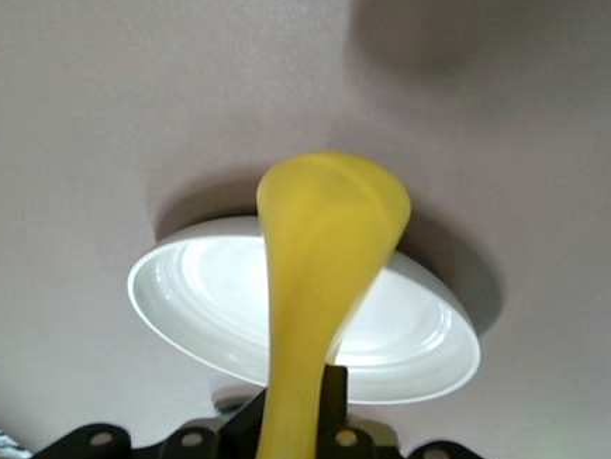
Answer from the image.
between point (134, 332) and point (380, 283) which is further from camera My answer is point (134, 332).
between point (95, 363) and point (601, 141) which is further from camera My answer is point (95, 363).
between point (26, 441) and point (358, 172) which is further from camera My answer is point (26, 441).
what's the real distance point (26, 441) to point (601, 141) I'd say 1114 millimetres.
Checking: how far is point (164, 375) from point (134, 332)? Straight line: 91 millimetres.
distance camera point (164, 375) 515 millimetres or so.
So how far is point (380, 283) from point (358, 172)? That's roughly 131 millimetres.
